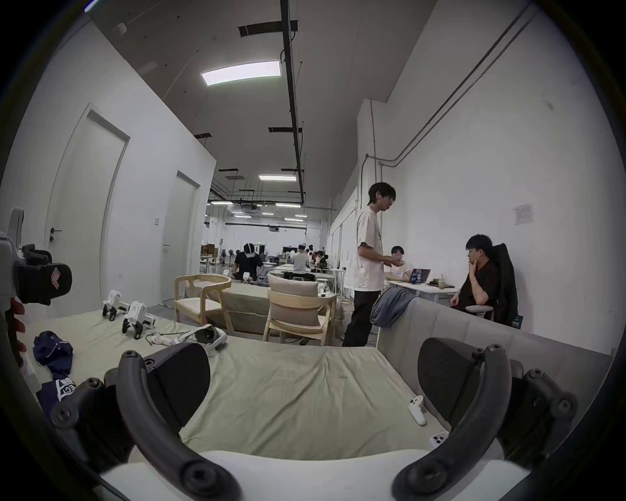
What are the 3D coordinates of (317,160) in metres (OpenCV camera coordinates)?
(0.187, -3.929, 7.471)

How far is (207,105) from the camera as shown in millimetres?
3892

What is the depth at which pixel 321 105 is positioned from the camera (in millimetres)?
4272

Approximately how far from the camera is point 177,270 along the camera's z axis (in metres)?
2.86

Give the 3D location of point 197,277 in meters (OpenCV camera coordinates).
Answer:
(-1.264, 0.283, 1.770)

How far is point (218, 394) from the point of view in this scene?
0.47m

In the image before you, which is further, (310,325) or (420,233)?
(420,233)

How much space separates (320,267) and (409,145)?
5.12 m

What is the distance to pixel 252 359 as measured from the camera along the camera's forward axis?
774 millimetres

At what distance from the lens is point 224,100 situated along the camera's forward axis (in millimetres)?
3817

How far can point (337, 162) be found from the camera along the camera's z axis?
743.9 cm

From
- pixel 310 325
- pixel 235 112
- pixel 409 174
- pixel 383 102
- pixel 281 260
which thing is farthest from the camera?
pixel 281 260

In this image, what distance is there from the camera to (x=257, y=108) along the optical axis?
4344 millimetres

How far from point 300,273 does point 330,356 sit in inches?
162.64

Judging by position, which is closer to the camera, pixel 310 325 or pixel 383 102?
pixel 310 325

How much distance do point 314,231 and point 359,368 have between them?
7.52m

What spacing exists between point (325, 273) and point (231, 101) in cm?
667.6

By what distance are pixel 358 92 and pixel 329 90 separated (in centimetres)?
77.3

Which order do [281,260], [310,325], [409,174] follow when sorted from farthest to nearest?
[281,260]
[409,174]
[310,325]

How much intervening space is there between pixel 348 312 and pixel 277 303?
7.913ft

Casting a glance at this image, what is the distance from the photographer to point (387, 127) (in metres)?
3.79

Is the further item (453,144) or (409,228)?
(409,228)

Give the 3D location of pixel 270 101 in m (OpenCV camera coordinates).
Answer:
(-1.234, -4.304, 4.097)
